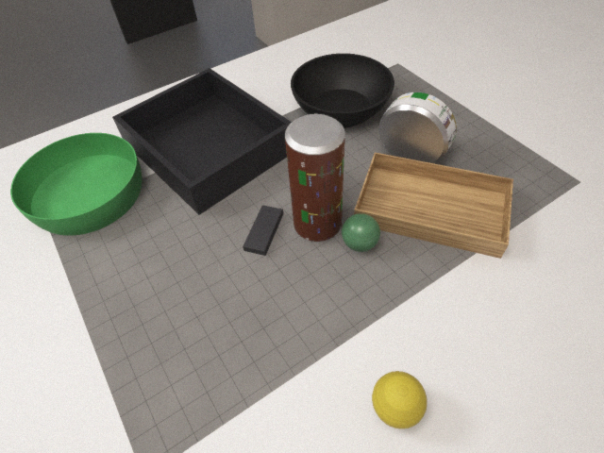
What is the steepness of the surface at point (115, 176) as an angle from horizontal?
About 0 deg.

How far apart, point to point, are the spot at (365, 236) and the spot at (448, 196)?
About 0.133 m.

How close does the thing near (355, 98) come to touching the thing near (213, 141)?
About 0.035 m.

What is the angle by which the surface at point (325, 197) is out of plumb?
About 0 deg.

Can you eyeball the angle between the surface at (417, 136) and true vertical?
About 0 deg.

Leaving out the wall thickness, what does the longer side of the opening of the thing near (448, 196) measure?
About 0.153 m.

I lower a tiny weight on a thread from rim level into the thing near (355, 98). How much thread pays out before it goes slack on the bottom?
About 0.040 m.

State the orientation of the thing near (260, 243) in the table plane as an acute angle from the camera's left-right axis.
About 73 deg.

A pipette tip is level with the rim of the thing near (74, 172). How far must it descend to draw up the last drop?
About 0.032 m.

